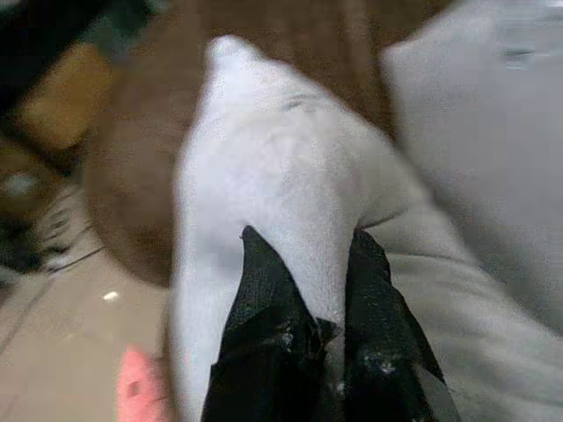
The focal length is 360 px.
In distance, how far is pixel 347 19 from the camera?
44.6cm

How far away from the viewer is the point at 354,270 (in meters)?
0.067

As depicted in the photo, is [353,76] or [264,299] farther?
[353,76]

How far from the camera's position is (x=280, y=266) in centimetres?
6.6

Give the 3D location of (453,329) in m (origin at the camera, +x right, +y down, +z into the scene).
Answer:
(0.044, 0.031, 0.093)

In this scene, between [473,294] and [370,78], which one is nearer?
[473,294]

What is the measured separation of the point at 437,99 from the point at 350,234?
0.297m

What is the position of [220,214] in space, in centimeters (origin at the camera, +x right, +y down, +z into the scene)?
(-1.7, 0.2, 9.7)

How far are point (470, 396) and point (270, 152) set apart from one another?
72mm

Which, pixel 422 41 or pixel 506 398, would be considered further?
pixel 422 41

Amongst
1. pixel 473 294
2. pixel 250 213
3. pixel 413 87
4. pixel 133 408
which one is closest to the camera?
pixel 250 213

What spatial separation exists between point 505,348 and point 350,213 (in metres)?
0.055

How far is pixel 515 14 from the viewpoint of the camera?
0.267 meters

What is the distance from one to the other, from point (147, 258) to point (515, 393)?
1.777 feet

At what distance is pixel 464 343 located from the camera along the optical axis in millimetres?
89

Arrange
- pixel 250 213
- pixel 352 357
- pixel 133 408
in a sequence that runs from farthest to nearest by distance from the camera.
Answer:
1. pixel 133 408
2. pixel 250 213
3. pixel 352 357

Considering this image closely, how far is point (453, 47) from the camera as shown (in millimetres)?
311

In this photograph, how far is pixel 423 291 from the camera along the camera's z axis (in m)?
0.102

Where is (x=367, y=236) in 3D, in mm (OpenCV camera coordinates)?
(17, 6, 73)

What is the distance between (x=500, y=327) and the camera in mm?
93

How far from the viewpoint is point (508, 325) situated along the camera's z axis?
9.4cm

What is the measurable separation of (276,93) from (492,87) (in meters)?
0.201
